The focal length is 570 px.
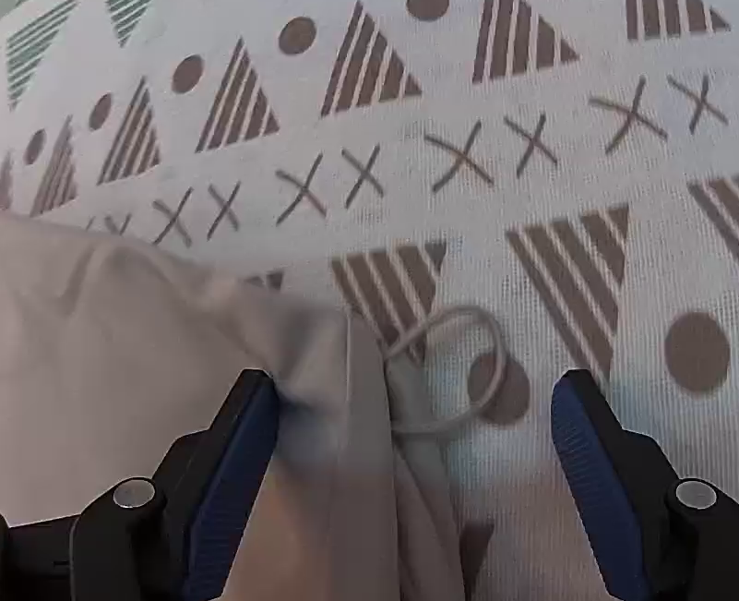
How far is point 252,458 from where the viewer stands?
10.7cm

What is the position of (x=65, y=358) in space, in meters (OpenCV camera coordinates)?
(-0.096, 0.020, 0.162)

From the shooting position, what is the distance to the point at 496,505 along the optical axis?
4.63 inches

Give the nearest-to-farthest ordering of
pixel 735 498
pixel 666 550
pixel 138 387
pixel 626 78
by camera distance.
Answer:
1. pixel 666 550
2. pixel 735 498
3. pixel 626 78
4. pixel 138 387

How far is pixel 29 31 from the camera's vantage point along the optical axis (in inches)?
10.08

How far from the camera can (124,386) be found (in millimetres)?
153

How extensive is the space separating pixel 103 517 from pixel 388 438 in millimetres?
67

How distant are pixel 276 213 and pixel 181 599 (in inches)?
4.38

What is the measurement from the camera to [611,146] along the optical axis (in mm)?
128

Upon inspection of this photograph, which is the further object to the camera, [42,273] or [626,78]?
[42,273]

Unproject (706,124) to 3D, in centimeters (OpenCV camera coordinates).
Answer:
(8.4, -4.3, 12.0)

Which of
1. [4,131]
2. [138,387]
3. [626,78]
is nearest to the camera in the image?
[626,78]

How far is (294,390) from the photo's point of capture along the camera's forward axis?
0.13 meters

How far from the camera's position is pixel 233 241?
16.0 centimetres

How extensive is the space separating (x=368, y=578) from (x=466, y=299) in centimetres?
6.8

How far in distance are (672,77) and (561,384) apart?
0.09m

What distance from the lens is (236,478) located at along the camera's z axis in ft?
0.32

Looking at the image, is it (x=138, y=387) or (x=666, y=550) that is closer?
(x=666, y=550)

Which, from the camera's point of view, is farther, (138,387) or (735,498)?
(138,387)

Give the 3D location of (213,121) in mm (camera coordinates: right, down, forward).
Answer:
(-52, -58, 177)

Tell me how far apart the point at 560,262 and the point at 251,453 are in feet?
0.26

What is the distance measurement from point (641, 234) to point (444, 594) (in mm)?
94

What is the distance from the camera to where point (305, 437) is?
12.6cm
